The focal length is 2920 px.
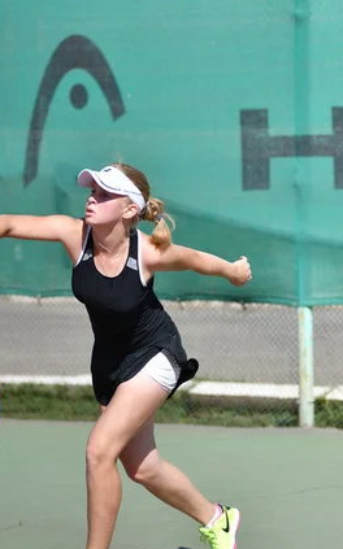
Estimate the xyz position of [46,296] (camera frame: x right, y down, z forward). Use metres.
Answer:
(-0.75, 0.13, 17.55)

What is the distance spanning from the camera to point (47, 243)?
57.1 ft

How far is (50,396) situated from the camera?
58.7ft

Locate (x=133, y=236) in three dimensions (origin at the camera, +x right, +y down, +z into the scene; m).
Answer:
(-0.14, -0.14, 10.54)

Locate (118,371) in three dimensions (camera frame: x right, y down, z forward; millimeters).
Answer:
(-187, 347, 10395)

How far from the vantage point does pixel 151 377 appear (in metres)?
10.3

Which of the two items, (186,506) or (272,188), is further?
(272,188)

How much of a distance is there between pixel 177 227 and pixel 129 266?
6.52 meters

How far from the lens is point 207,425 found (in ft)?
56.0

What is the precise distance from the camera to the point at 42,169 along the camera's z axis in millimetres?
17379

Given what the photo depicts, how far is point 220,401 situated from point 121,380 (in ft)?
22.6

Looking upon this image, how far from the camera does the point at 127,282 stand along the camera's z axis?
10336 mm

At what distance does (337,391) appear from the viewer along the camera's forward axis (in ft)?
55.1

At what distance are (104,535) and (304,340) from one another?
6333 millimetres

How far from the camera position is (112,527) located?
10.2m

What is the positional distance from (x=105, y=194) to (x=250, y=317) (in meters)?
9.32

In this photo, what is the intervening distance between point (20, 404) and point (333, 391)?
7.12 feet

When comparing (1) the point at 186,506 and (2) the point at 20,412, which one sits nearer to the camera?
(1) the point at 186,506

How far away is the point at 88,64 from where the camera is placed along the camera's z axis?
17.2 m

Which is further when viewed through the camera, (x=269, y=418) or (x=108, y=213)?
(x=269, y=418)

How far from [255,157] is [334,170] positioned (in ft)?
1.77
